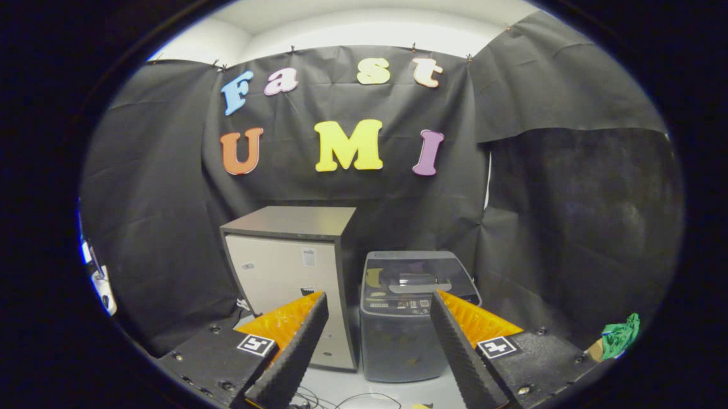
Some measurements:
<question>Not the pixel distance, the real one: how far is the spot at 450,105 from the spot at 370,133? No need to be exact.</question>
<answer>The segment joining the spot at 450,105 and the spot at 370,133 has a length of 49 centimetres.</answer>
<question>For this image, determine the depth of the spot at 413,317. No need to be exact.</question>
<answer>The camera sees the spot at 413,317 at a depth of 45 centimetres.</answer>
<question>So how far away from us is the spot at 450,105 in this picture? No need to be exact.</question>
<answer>The spot at 450,105 has a depth from the camera of 93 centimetres.</answer>
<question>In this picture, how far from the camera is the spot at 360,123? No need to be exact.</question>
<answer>Measured from the camera, the spot at 360,123 is 97 centimetres away.</answer>
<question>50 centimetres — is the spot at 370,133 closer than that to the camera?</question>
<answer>No</answer>
